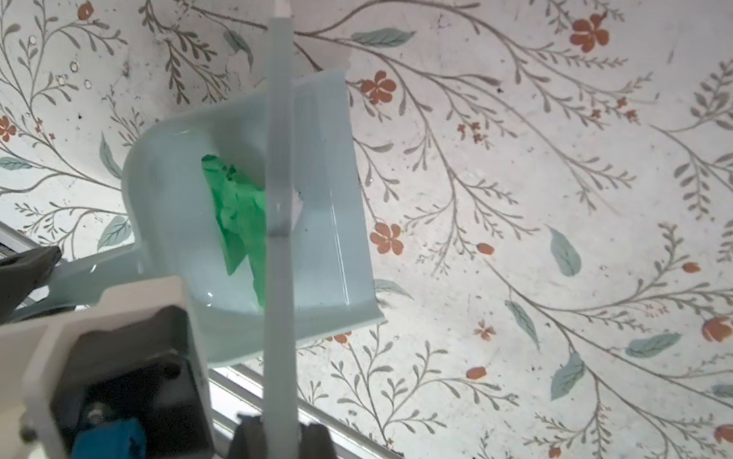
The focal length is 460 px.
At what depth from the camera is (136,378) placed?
0.098m

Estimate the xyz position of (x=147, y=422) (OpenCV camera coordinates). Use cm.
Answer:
(-5.2, 4.2, 10.2)

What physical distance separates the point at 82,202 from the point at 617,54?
29.3 centimetres

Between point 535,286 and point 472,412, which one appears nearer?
point 535,286

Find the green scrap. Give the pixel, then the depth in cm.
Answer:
(237, 212), 20.8 cm

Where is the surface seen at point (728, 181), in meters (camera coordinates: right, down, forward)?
(0.149, -0.021, 0.223)

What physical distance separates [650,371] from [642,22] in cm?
15.8

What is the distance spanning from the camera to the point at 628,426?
0.900ft

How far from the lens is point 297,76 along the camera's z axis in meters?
0.221

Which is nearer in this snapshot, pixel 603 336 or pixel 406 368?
pixel 603 336

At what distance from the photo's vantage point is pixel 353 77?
219 mm

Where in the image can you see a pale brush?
(280, 219)

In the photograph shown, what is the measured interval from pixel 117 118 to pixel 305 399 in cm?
20.0

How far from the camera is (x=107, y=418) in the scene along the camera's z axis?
0.098 meters

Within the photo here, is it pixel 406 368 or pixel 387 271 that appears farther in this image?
pixel 406 368

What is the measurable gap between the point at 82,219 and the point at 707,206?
1.082 feet

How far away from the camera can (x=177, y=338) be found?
105 millimetres

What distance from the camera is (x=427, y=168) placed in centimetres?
23.3

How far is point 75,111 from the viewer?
23.9 centimetres
